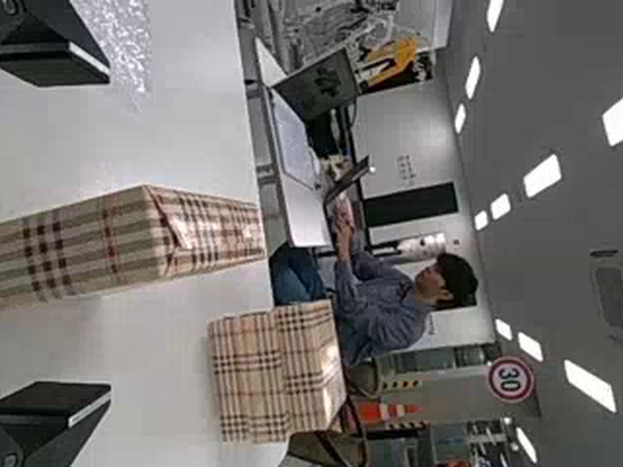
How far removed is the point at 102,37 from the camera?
10.16 inches

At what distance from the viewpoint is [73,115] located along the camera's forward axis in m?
0.252

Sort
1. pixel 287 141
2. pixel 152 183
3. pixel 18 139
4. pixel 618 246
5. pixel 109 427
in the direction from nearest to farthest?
pixel 18 139 → pixel 109 427 → pixel 152 183 → pixel 287 141 → pixel 618 246

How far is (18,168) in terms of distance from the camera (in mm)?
208

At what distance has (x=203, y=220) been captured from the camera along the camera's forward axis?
0.162 m

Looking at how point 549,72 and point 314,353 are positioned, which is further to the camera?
point 549,72

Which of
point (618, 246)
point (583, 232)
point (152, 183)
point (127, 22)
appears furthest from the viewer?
point (583, 232)

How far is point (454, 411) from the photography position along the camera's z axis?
6.629m

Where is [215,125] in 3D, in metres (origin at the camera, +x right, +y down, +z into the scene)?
(-0.107, -0.120, 0.469)

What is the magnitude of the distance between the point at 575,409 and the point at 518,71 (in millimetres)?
3922

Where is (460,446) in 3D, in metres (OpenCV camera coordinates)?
(2.527, 3.632, 7.155)

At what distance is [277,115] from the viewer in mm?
1167

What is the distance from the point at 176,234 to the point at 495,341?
310.91 inches

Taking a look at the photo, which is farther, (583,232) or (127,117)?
(583,232)

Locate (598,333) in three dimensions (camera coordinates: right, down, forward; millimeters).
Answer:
(2689, 942, 3934)

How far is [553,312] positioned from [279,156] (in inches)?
193.61

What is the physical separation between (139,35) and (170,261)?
23.4cm

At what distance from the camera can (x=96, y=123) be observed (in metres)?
0.273

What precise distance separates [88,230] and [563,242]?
16.403 feet

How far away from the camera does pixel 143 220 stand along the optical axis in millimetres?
132

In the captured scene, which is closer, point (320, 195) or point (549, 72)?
point (320, 195)

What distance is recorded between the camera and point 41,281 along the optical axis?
137 millimetres

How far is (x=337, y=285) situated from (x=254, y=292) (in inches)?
49.32
